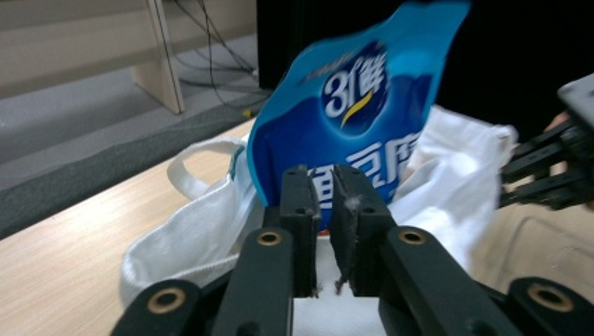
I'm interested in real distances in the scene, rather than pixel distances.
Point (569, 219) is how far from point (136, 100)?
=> A string stretched from point (136, 100) to point (569, 219) would measure 1.84m.
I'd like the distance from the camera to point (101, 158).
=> From the viewpoint of this photo, point (101, 158) is 1.29m away.
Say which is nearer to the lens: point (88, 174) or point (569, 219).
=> Checking point (88, 174) against point (569, 219), the one with less depth is point (569, 219).
